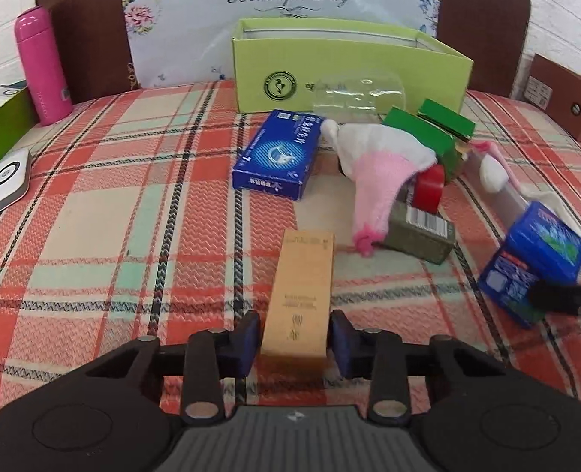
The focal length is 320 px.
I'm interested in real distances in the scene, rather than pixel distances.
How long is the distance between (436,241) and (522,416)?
0.153 meters

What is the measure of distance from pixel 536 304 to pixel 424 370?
0.114 m

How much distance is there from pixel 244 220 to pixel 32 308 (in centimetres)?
17.0

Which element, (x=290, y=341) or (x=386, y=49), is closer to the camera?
(x=290, y=341)

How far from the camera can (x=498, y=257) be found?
0.529 feet

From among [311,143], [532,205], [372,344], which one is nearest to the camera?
[372,344]

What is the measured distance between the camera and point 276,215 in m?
0.231

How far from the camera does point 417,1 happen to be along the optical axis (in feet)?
1.203

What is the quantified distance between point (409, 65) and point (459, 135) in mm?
99

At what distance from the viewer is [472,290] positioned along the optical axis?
18.5 centimetres

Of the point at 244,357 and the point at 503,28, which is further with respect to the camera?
the point at 503,28

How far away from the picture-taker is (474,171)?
0.857 ft

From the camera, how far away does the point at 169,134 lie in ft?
1.010

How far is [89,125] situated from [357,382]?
412 millimetres

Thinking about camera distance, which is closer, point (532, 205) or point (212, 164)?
point (532, 205)

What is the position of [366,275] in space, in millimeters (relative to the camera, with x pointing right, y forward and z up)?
(48, 195, -24)

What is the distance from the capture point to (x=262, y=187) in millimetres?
243

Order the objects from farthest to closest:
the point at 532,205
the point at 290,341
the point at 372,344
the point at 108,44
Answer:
the point at 108,44, the point at 532,205, the point at 290,341, the point at 372,344

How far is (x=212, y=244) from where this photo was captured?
21.1 centimetres

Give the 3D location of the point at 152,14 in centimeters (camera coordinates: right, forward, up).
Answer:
(-20.2, 34.8, 32.1)

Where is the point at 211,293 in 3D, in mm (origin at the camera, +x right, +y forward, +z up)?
(-47, 184, -34)

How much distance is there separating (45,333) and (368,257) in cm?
21.9

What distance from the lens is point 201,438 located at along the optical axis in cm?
5.1
